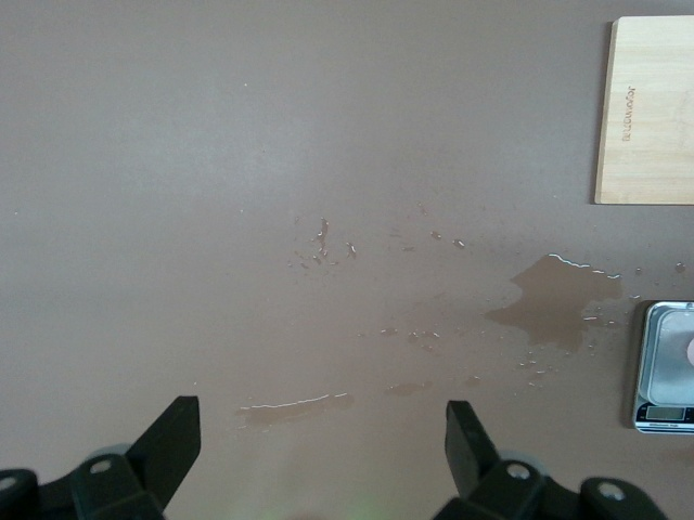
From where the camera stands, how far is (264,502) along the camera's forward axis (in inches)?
27.27

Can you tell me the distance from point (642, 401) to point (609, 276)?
190mm

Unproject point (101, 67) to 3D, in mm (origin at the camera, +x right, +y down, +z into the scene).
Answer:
(-351, -278, 587)

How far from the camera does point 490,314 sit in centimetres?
62.4

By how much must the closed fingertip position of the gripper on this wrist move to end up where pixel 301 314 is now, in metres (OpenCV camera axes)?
(-0.063, 0.013, 0.472)

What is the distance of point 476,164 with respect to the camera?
58.9 centimetres

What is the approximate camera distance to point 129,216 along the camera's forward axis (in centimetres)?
62.1

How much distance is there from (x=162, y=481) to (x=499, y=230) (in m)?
0.56

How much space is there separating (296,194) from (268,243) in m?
0.08

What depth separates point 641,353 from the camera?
0.60 metres

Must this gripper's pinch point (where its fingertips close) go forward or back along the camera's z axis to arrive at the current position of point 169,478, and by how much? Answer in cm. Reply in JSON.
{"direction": "back", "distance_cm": 3.6}

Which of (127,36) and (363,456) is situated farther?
(363,456)

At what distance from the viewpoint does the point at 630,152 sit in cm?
56.8

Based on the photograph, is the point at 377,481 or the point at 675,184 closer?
the point at 675,184

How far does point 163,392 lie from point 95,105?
1.453ft

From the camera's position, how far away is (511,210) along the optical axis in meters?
0.60

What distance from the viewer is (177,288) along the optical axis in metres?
0.64

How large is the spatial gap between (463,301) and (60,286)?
24.27 inches

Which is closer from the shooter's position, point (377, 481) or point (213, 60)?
point (213, 60)

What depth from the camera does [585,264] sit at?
23.87 inches

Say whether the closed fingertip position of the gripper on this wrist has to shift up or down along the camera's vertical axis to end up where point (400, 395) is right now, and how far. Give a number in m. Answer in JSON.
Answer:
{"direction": "down", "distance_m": 0.142}

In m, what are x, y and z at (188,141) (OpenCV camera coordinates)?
(-0.232, -0.177, 0.599)

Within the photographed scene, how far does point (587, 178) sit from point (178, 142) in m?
0.58

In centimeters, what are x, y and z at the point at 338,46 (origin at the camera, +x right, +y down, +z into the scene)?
(-1.6, -29.8, 57.0)

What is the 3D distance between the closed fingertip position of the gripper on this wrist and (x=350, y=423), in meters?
0.53
